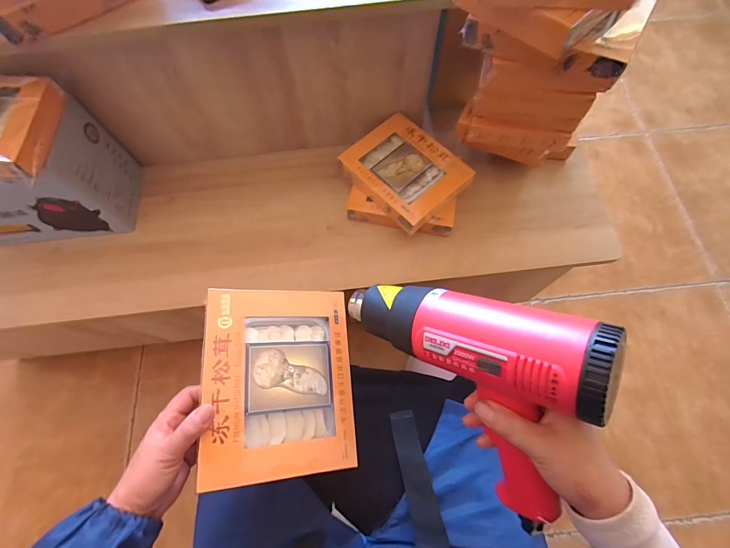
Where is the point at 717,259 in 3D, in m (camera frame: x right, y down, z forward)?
(1.079, -0.045, 1.083)

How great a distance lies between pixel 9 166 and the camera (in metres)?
0.473

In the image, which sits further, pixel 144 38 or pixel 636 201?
pixel 636 201

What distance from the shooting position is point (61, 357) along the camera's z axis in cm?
100.9

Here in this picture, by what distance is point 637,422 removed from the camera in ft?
2.977

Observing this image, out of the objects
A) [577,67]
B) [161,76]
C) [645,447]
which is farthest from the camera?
[645,447]

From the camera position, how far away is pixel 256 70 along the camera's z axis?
0.584m

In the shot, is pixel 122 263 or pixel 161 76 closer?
pixel 161 76

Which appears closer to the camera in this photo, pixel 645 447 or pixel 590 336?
pixel 590 336

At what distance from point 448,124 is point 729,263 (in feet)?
3.407

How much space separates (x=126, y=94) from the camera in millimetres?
585

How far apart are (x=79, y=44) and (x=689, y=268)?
153.0cm

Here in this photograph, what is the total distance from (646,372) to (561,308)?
250 millimetres

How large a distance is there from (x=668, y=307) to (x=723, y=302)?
170mm

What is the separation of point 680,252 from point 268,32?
1.285m

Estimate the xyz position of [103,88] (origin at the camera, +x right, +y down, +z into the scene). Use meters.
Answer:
(-0.420, -0.298, 0.569)

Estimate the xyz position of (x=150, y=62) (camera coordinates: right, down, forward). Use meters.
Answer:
(-0.332, -0.327, 0.547)

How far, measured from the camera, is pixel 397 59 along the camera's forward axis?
58.2 centimetres

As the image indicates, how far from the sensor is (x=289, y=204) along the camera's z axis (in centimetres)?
70.4

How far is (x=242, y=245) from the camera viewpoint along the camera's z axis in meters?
0.678

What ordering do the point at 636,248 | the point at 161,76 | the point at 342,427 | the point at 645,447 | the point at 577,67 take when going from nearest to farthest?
1. the point at 342,427
2. the point at 577,67
3. the point at 161,76
4. the point at 645,447
5. the point at 636,248

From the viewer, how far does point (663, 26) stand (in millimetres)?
1326

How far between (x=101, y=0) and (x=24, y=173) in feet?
0.829
